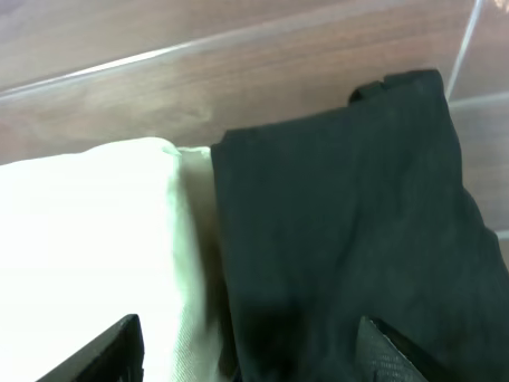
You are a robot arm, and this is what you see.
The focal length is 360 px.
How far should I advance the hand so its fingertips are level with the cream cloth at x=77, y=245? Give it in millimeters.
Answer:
approx. 53 mm
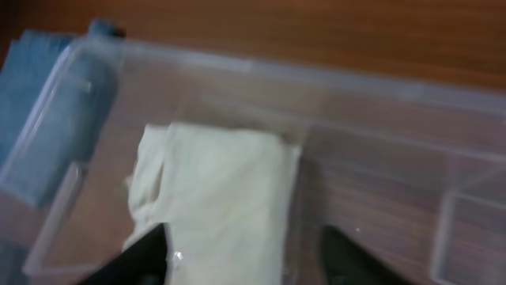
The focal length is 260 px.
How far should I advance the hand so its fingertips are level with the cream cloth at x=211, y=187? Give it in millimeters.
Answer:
approx. 85 mm
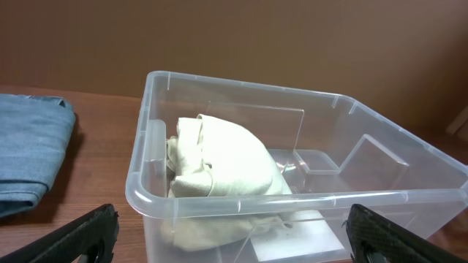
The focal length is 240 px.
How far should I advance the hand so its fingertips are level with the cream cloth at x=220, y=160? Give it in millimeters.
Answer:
approx. 172 mm
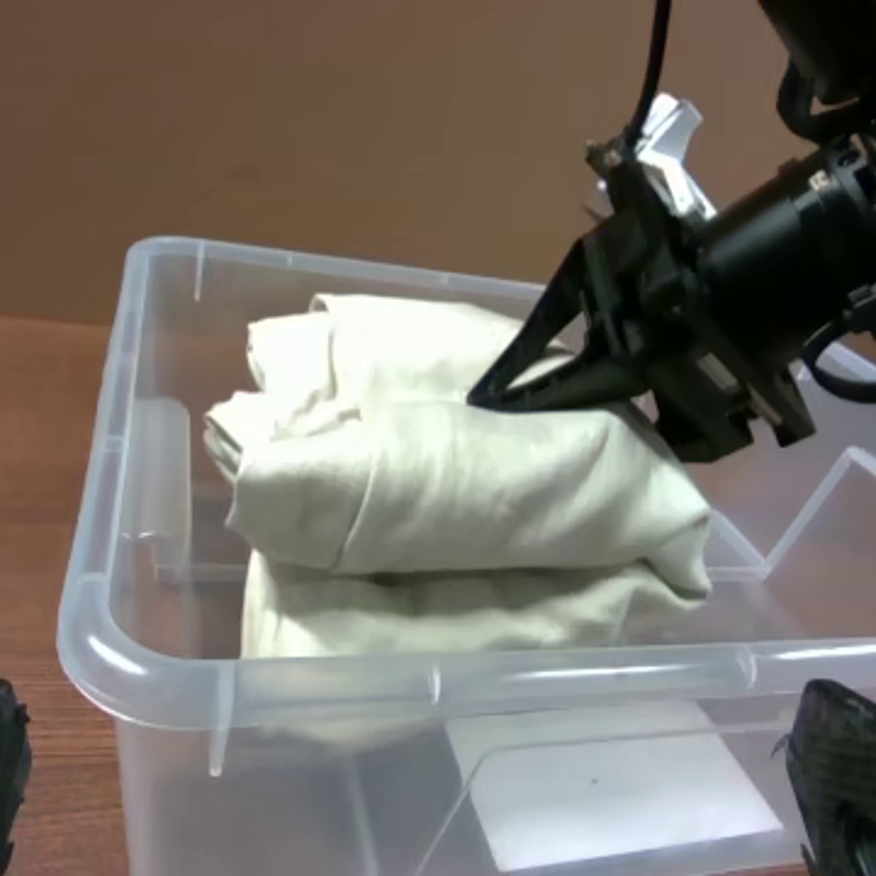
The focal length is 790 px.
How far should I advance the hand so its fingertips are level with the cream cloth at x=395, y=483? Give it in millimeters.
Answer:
approx. 131 mm
